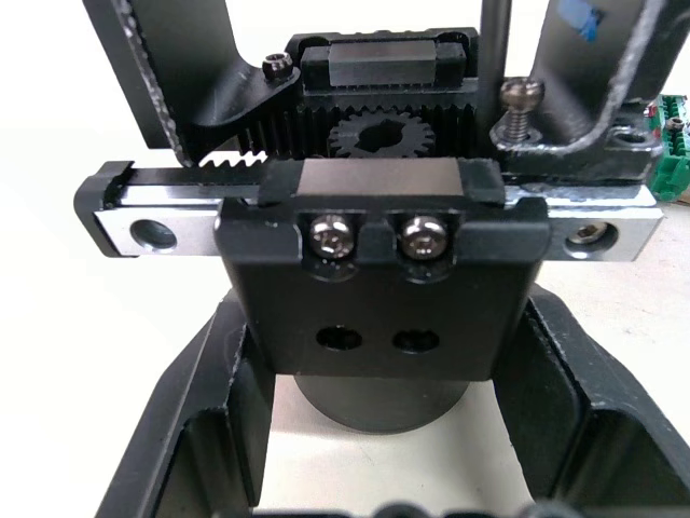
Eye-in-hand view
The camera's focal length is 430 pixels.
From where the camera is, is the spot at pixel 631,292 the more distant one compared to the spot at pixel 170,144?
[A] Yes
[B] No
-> A
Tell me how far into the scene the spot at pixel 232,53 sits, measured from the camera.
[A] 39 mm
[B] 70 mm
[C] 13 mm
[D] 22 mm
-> B
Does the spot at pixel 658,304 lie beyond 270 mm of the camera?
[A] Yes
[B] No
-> B
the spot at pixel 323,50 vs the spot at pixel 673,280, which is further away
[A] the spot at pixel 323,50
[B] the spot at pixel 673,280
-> B
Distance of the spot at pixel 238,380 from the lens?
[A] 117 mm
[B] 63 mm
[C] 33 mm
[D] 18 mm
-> B
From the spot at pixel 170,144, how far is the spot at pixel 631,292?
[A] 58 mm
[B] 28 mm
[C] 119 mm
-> C
